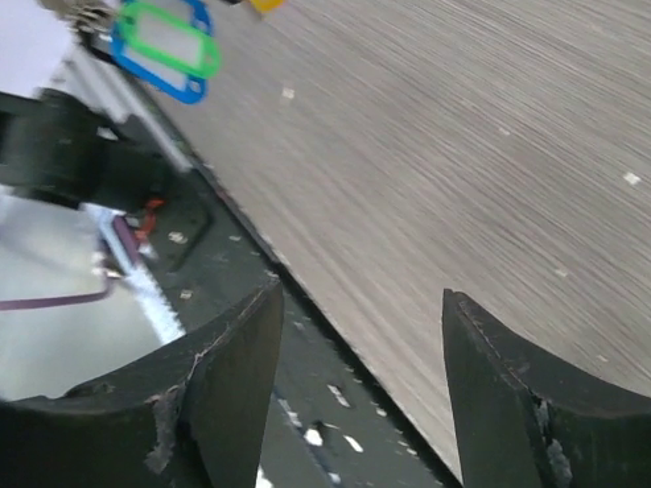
To be level with the keys at (x=169, y=29), the gripper must still advance 10.6 centimeters.
Measured left/right from the fingertips, the keys at (x=169, y=29) sits 7.4 centimeters to the left.
